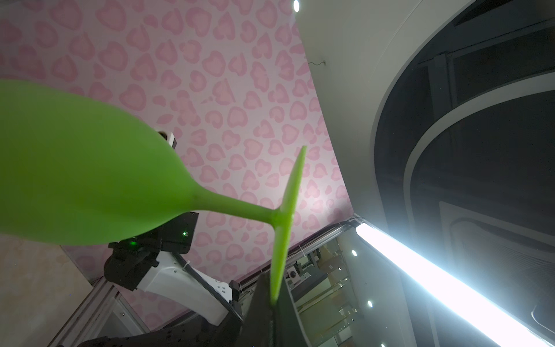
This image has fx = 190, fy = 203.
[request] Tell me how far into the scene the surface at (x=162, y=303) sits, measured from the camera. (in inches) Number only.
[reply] 28.6
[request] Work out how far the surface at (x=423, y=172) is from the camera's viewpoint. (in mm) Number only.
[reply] 1870
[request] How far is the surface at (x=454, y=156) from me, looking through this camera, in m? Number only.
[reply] 1.800
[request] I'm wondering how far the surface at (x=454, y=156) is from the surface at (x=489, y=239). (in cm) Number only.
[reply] 69.1
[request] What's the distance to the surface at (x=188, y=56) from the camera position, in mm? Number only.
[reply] 606
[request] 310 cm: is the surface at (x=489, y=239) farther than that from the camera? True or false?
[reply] False
